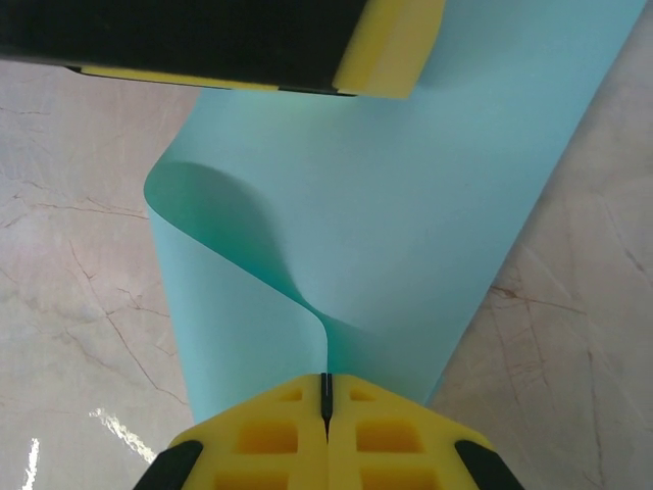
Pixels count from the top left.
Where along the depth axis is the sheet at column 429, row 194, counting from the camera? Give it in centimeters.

Roughly 9.2 cm.

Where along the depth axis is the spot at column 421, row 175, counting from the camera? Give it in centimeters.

Roughly 9.3 cm.

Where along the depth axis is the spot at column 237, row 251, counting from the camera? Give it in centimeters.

Roughly 11.2 cm.

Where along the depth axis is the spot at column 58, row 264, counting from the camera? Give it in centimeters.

Roughly 14.2 cm.

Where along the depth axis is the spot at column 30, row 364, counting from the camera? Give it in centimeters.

Roughly 14.8 cm.

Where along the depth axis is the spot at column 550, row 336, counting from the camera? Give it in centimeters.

Roughly 8.3 cm.

